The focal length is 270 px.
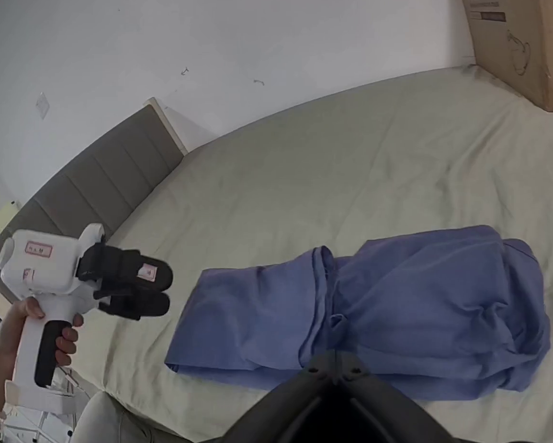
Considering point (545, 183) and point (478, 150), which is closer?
point (545, 183)

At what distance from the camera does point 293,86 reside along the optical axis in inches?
44.27

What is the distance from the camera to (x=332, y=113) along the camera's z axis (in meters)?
0.822

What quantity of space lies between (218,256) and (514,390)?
45.6 centimetres

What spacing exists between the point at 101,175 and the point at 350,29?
3.839ft

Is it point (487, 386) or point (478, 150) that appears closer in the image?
point (487, 386)

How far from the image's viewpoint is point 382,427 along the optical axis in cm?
5.4

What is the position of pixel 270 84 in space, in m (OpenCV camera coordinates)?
(-0.049, -0.619, 1.147)

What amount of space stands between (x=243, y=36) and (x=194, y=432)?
1.304 meters

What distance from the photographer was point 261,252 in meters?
0.422

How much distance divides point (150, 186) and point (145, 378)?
1.080 meters

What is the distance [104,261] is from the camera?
26.6 centimetres

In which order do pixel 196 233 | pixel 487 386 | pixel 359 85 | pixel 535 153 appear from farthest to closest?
pixel 359 85 > pixel 196 233 > pixel 535 153 > pixel 487 386

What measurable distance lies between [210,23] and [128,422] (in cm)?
138.2

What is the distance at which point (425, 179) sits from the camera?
0.369 metres

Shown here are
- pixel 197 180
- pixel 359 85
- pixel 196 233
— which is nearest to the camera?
pixel 196 233

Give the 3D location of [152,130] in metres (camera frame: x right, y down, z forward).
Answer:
(-0.659, -0.470, 1.310)

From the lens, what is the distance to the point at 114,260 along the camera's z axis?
273 millimetres

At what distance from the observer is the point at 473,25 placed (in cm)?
64.2

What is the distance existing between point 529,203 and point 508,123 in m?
0.258

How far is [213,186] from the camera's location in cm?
77.3

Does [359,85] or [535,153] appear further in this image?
[359,85]

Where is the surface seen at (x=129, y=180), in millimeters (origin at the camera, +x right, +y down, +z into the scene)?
(-680, -190, 1155)
